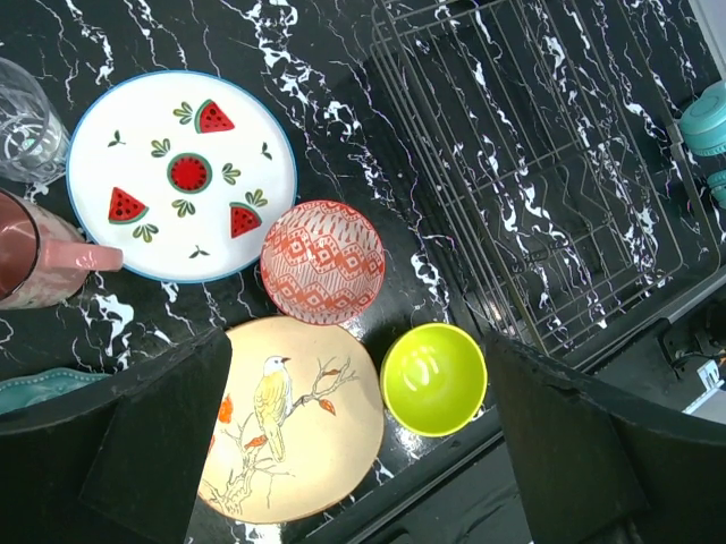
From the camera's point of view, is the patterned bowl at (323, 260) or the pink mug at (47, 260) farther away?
The patterned bowl
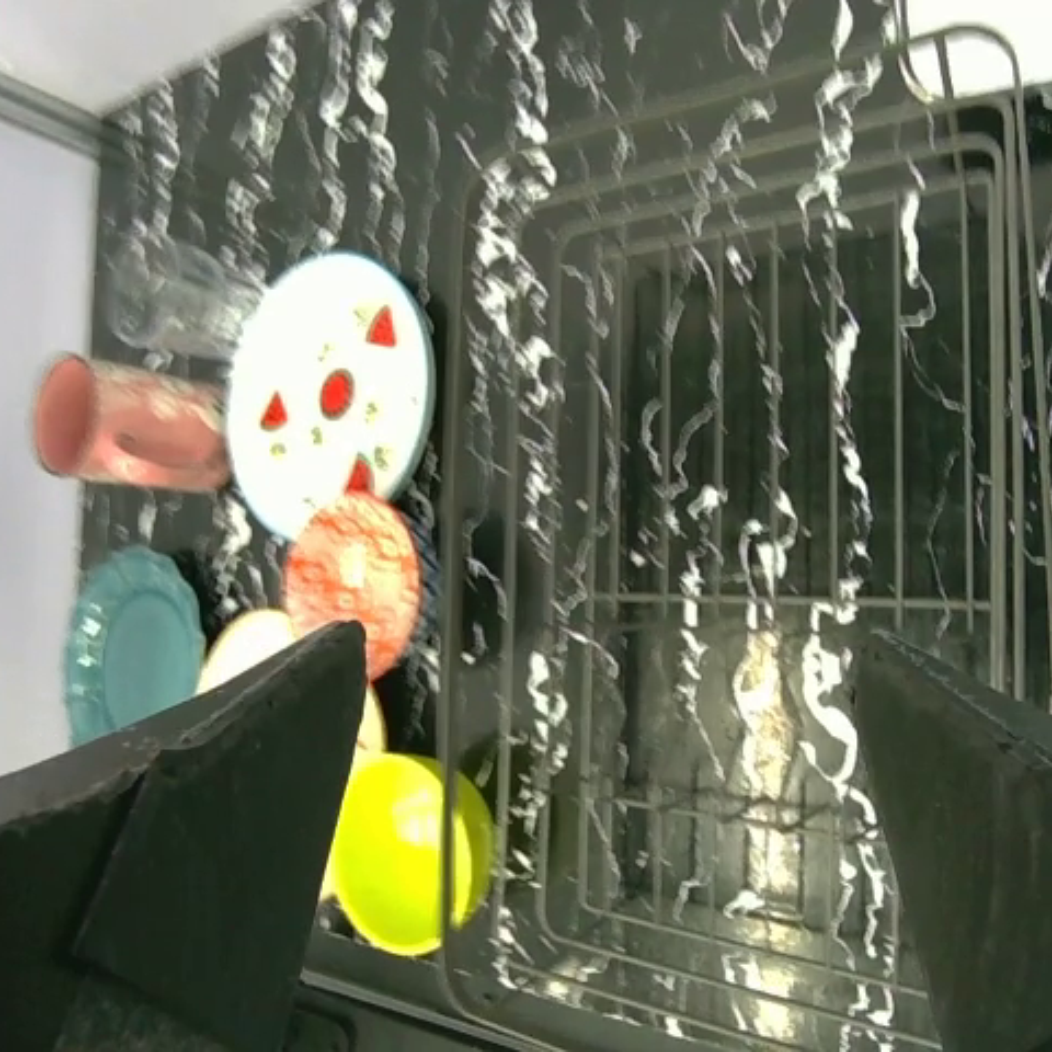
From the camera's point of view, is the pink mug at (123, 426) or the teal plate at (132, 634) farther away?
The teal plate
